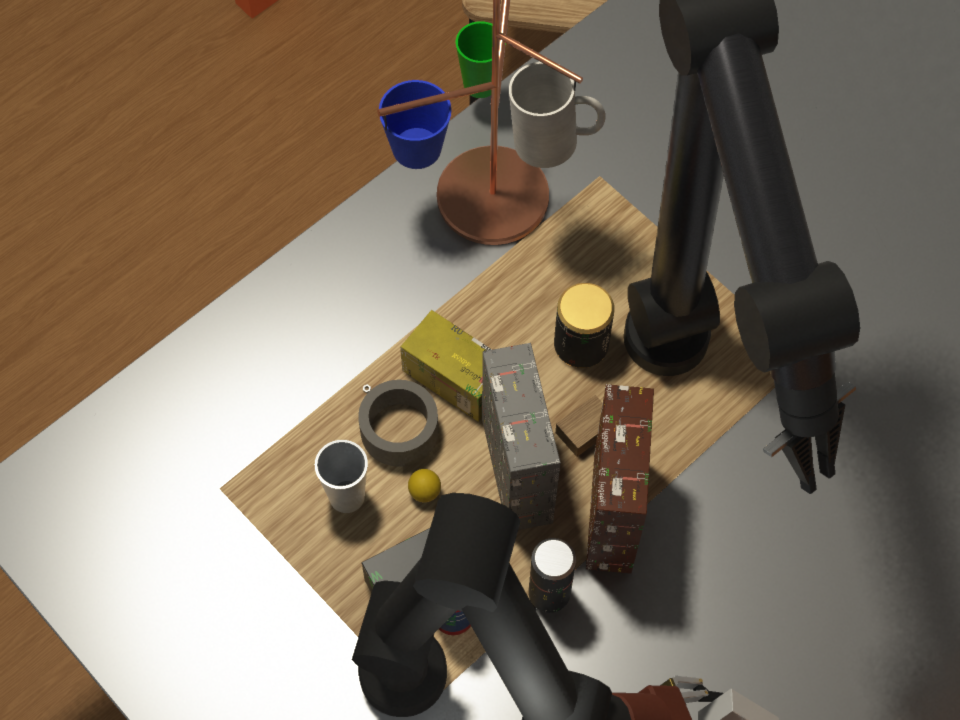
<question>How far away from the viewer does the spot at pixel (490, 199) sit?</question>
<answer>Around 238 centimetres.</answer>
<question>does the spot at pixel (470, 651) sit closer to the lens than the spot at pixel (585, 112) does
(Y/N)</question>
<answer>Y.</answer>
<question>At what distance from the camera does the can at (551, 575) appear?</question>
<answer>Around 202 centimetres.</answer>
<question>What's the camera's distance to the box at (446, 362)?</question>
<answer>Around 221 centimetres.</answer>
<question>What is the distance between the box at (446, 362) and the can at (551, 575), measured point to point?</question>
<answer>Around 34 centimetres.</answer>
<question>Pick the farther one: the spot at pixel (507, 562) or the spot at pixel (369, 533).</question>
<answer>The spot at pixel (369, 533).</answer>
<question>Now find how far the spot at pixel (585, 112) is from the spot at pixel (507, 562).</question>
<answer>Around 101 centimetres.</answer>
